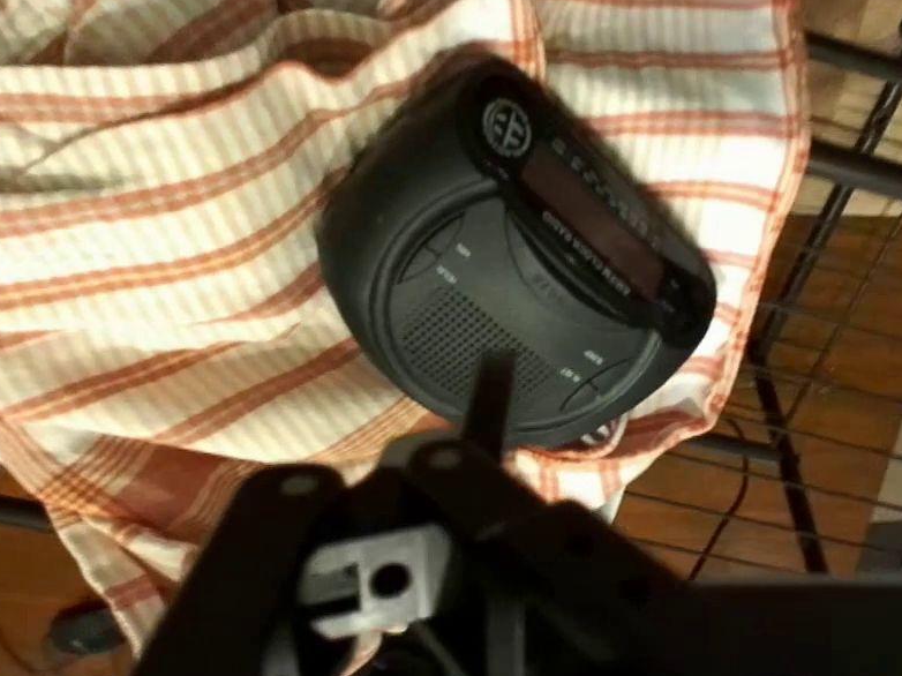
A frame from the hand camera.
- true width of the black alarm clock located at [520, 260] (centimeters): 13.7
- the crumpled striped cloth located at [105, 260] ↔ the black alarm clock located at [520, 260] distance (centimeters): 12.9
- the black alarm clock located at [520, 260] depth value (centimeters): 28.0
